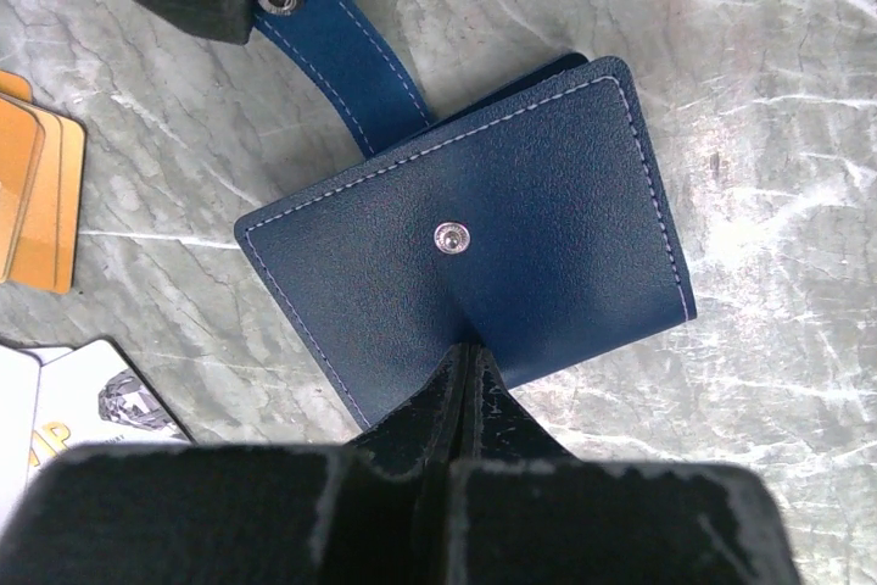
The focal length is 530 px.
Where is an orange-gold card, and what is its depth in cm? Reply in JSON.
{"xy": [10, 127], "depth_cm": 13.9}
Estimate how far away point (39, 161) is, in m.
0.143
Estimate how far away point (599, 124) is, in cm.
12.0
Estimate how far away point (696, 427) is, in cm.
17.3
